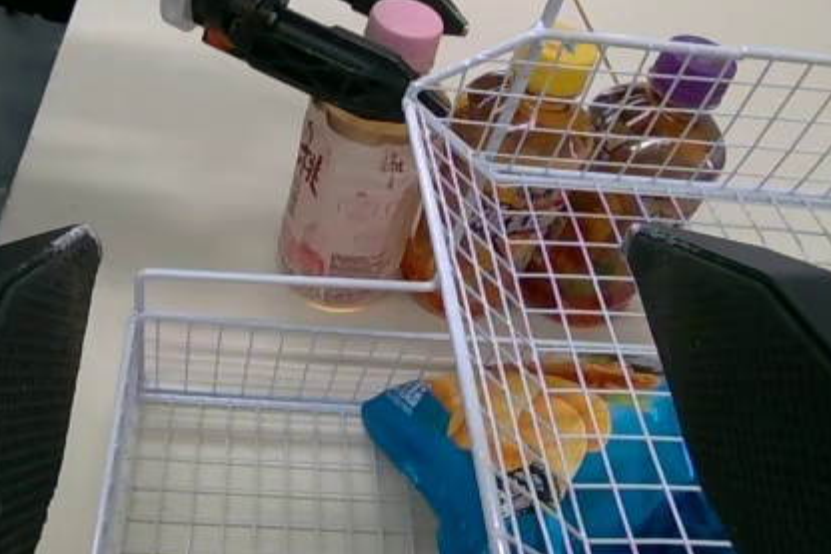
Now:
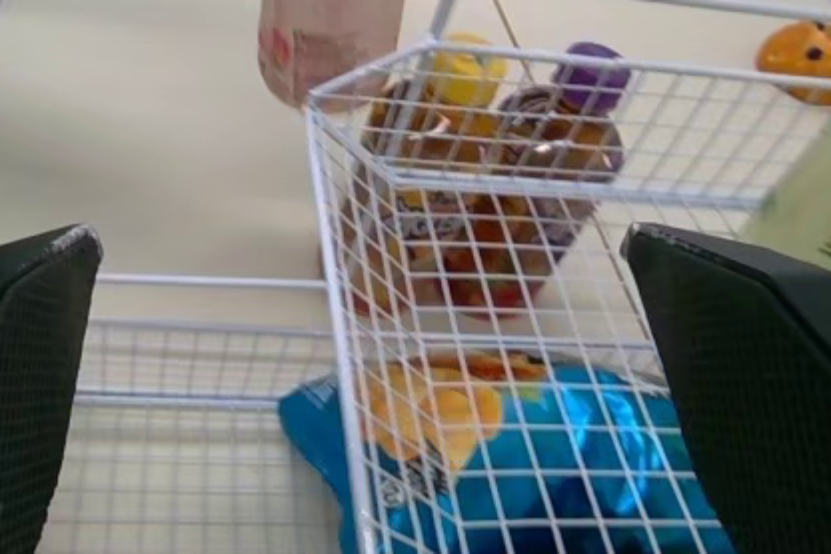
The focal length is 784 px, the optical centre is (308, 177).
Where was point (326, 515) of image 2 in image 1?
[415, 523]
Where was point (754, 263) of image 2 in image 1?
on the gripper
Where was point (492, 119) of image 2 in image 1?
[592, 112]
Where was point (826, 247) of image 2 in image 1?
out of view
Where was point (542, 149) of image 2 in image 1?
[648, 144]
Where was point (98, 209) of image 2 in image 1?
[178, 206]
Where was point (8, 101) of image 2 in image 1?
[88, 98]
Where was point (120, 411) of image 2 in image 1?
[202, 410]
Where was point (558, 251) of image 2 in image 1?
hidden
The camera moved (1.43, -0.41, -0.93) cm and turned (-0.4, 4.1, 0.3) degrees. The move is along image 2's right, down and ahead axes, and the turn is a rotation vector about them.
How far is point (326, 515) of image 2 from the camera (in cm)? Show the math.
In image 1: (415, 523)
Lens distortion: small
Corrected for the turn = (415, 523) rotated by (0.4, -4.1, -0.3) degrees = (360, 514)
Disparity in x = 360 − 326 = 34 px
Pixels from centre = 360 − 308 = 52 px
Depth = (focal length × move right − pixels from centre × move ahead) ÷ disparity = (784 × 1.43 − 52 × (-0.93)) ÷ 34 = (1121.12 − (-48.36)) ÷ 34 = 1169.48 ÷ 34 = 34.4 cm
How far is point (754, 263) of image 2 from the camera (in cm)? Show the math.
In image 1: it moves with the camera, so can't triangulate
Depth by eye ≈ 8.0 cm
